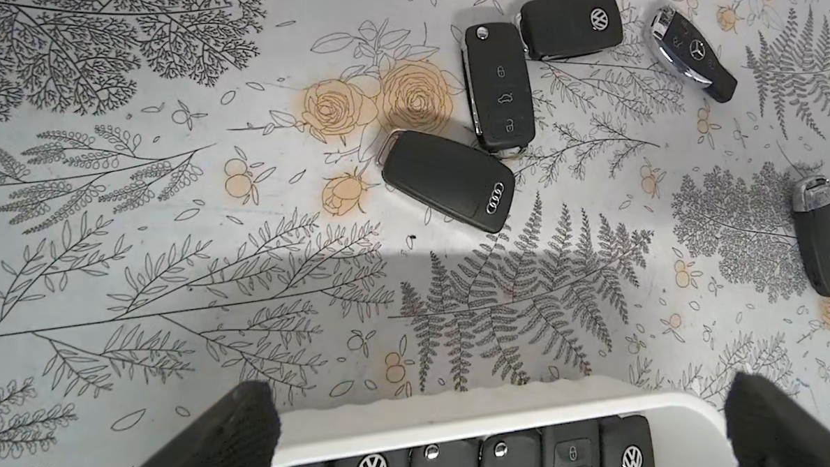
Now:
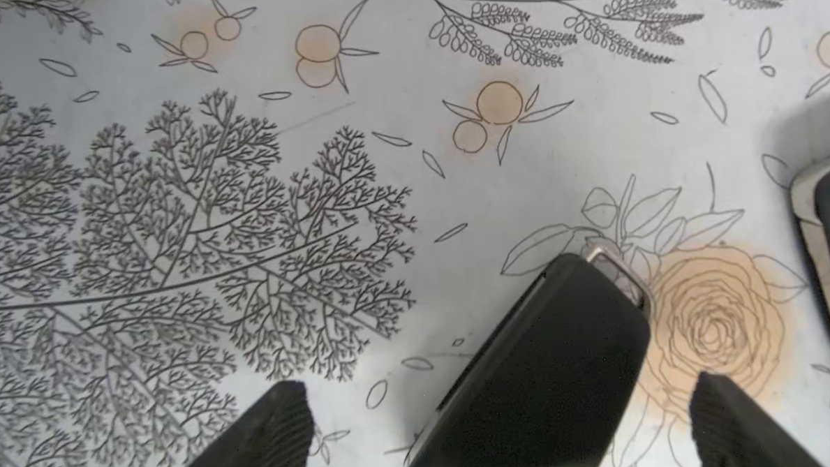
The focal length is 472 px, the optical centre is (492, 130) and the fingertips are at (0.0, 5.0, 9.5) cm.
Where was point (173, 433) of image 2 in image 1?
[89, 95]
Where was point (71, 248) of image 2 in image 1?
out of view
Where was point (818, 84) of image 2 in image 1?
[479, 0]
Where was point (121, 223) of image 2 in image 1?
out of view
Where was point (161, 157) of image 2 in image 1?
out of view
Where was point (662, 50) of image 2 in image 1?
out of view
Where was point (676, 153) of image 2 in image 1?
[410, 14]
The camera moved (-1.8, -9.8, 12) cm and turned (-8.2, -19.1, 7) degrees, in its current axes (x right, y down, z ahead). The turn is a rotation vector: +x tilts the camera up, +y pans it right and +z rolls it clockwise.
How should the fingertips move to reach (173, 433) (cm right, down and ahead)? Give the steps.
In image 1: (89, 95)
Lens distortion: small
With the camera's turn undone = (89, 95) rotated by (8.2, 19.1, -7) degrees = (299, 71)
Shift in y = 71 − 433 = -362 px
Pixels from centre = 71 − 130 = -59 px
Depth = (focal length × move down − pixels from centre × move ahead) ÷ shift = (472 × (-9.8) − (-59) × 12) ÷ (-362) = (-4625.6 − (-708)) ÷ (-362) = -3917.6 ÷ (-362) = 10.8 cm
Right of the camera ≈ -7.3 cm
Down from the camera ≈ 6.5 cm
Offset = (right, down, depth) − fingertips = (-7.3, 6.5, 10.8) − (0.0, 5.0, 9.5) = (-7.3, 1.5, 1.3) cm
Would the fingertips close on that exact spot? no
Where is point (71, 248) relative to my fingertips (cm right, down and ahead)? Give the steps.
In image 1: out of view, so can't triangulate
Estimated depth ≈ 11.6 cm
Right of the camera ≈ -10.4 cm
Down from the camera ≈ 2.7 cm
Offset = (right, down, depth) − fingertips = (-10.4, 2.7, 11.6) − (0.0, 5.0, 9.5) = (-10.4, -2.3, 2.1) cm
Would the fingertips close on that exact spot? no
